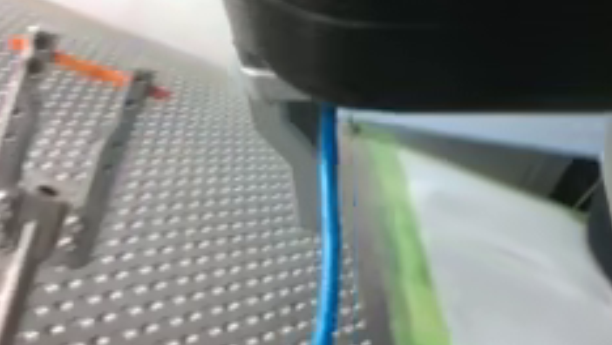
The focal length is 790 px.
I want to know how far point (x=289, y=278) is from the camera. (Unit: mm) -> Approximately 503 millimetres.
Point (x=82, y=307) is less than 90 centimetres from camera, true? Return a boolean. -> True
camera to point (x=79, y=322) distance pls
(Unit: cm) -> Maybe 39.1 centimetres.
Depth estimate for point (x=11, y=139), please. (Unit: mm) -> 222 millimetres from the camera.
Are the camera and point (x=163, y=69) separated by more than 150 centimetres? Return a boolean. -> False
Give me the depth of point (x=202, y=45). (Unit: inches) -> Somewhere near 53.3 inches.
